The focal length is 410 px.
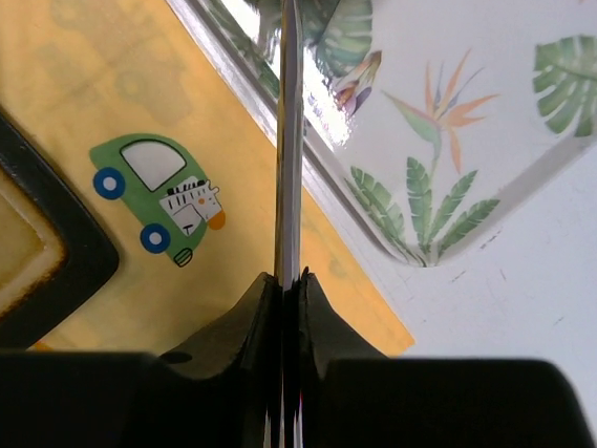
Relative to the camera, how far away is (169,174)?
0.26m

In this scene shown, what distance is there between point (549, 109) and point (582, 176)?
66 millimetres

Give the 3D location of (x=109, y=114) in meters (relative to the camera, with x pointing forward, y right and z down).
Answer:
(0.242, -0.110, -0.064)

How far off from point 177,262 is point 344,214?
0.12 meters

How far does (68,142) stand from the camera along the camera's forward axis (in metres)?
0.24

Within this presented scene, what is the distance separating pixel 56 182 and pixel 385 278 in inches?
8.59

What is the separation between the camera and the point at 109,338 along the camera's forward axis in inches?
10.64

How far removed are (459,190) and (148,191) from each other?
210 mm

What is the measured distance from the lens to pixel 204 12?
24.0 cm

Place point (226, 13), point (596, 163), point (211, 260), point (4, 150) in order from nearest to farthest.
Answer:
point (4, 150) → point (226, 13) → point (211, 260) → point (596, 163)

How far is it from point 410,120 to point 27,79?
0.749 feet

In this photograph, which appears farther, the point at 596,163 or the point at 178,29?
the point at 596,163

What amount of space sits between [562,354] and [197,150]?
0.35 m

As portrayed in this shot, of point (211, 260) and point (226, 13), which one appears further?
point (211, 260)

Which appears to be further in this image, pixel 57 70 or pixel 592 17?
pixel 592 17

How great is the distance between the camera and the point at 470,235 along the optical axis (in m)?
0.29

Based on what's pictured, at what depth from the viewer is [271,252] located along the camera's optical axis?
10.93 inches

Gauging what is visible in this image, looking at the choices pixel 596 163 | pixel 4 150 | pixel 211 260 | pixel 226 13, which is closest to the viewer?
pixel 4 150

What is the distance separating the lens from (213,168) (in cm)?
26.0

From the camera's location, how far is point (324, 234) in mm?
282

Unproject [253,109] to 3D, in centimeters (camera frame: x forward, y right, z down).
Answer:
(25.6, -2.8, -7.1)

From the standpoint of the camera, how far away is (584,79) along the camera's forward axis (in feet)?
0.95

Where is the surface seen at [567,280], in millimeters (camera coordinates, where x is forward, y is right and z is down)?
(332, 223, 47)
